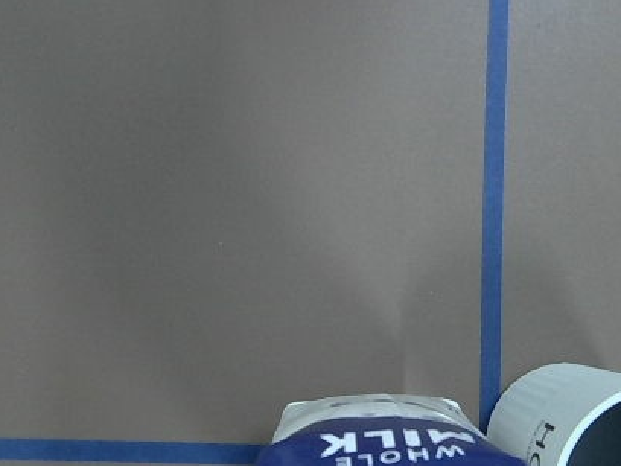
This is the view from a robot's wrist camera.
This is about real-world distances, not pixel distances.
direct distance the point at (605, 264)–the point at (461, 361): 3.4 inches
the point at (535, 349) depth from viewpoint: 13.2 inches
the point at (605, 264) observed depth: 13.3 inches
